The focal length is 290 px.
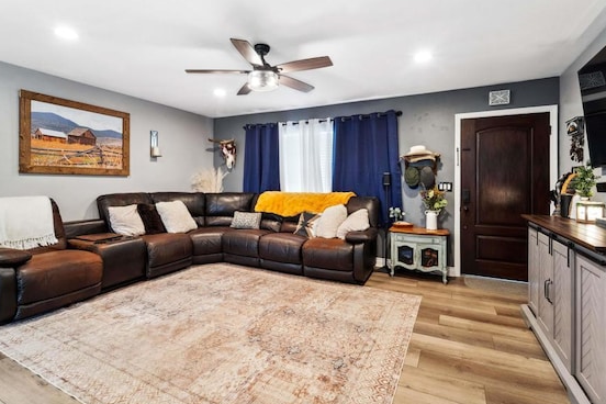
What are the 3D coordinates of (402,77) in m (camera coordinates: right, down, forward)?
(1.19, -1.49, 3.35)

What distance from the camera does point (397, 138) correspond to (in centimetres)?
413

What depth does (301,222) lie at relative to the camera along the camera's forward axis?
13.9ft

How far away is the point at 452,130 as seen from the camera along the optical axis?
3.82 m

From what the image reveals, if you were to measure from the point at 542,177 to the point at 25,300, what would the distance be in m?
5.37

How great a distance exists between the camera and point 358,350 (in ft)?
6.94

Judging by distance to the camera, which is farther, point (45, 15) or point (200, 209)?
point (200, 209)

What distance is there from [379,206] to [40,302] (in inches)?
149

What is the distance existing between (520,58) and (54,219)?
526cm

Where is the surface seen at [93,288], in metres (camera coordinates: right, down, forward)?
(-2.09, 0.85, 2.96)

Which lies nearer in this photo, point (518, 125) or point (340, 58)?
point (340, 58)

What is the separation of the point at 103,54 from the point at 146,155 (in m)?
1.93

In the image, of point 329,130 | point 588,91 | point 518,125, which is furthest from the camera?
point 329,130

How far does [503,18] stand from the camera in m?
2.11

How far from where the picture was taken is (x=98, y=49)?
275cm

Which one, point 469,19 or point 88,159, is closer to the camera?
point 469,19

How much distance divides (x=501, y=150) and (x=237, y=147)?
13.8ft

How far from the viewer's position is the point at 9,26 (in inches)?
92.5

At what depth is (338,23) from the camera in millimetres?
2214

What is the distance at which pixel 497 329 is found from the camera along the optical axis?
2.41 m

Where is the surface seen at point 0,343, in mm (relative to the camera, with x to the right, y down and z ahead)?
(-2219, 1029, 2202)

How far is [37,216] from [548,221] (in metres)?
4.81

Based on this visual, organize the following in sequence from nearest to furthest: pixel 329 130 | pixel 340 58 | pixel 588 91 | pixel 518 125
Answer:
pixel 588 91
pixel 340 58
pixel 518 125
pixel 329 130
